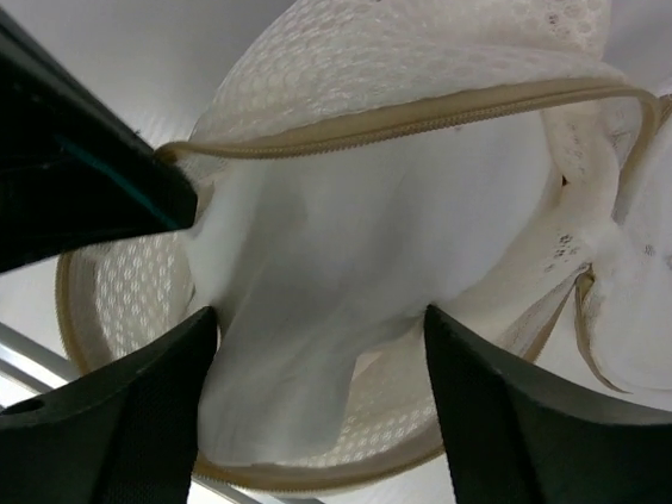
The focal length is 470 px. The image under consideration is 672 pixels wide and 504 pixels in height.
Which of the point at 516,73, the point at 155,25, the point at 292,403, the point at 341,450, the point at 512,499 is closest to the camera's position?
the point at 512,499

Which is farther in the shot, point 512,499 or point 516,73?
point 516,73

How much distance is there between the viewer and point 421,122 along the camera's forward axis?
0.10 m

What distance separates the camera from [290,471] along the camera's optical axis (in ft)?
0.47

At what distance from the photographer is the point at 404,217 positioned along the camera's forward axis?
0.401 ft

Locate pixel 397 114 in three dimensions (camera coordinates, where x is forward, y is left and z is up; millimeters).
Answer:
(101, -13, 30)

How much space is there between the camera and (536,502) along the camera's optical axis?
0.242 feet

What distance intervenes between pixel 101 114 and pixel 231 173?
0.03 metres

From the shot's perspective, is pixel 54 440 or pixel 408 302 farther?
pixel 408 302

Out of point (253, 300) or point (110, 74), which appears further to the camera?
point (110, 74)

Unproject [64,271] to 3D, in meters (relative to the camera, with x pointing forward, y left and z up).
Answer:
(0.120, 0.071, -0.005)

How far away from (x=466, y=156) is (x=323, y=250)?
0.04 meters

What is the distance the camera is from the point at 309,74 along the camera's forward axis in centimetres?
10.6

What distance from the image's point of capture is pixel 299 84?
4.19 inches

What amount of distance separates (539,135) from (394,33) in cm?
5.3

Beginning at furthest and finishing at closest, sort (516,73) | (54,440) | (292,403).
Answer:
(292,403) → (516,73) → (54,440)

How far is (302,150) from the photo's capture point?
102mm

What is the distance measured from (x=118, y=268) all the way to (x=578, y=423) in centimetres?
11.9

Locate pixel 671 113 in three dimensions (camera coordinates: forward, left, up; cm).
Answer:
(20.9, -14.9, 6.1)

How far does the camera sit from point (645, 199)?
22.1cm

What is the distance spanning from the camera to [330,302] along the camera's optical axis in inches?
4.83

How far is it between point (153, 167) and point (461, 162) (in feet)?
0.26

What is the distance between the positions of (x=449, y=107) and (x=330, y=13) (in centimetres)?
3.8
